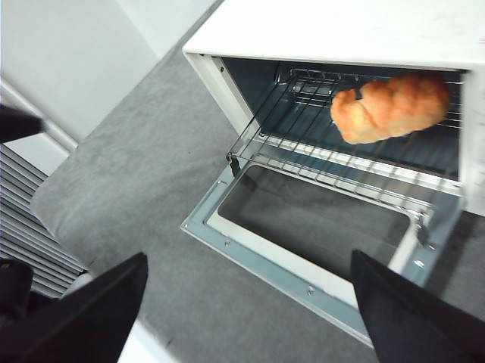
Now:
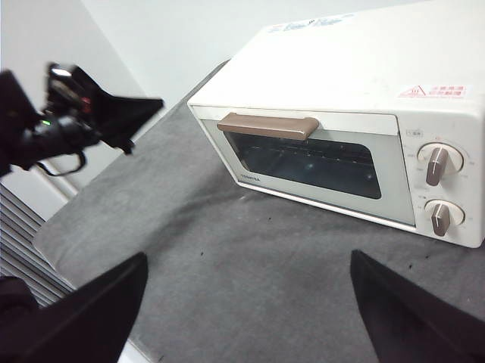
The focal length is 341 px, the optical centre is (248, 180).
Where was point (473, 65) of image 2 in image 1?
out of view
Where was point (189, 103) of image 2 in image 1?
[185, 50]
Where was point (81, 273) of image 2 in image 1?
[81, 243]
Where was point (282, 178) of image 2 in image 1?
[300, 140]
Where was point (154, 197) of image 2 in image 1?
[154, 157]
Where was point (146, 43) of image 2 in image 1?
out of view
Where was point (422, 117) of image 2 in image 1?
out of view
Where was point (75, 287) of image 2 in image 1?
[76, 258]
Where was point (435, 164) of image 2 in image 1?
out of view
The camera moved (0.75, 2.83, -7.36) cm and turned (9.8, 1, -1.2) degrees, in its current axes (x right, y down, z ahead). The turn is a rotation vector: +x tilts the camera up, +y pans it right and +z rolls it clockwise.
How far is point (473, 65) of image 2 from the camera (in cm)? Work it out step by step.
Same point in image 1: out of view, so can't triangulate
Depth ≈ 29.0 cm
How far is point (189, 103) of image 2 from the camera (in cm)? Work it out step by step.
Same point in image 1: (185, 50)
Lens distortion: small
Without the rotation = (185, 50) rotated by (-9.8, -1, 1.2) degrees = (184, 112)
Disparity in y = 112 - 103 = 9 px, too small to triangulate
Depth ≈ 48.8 cm
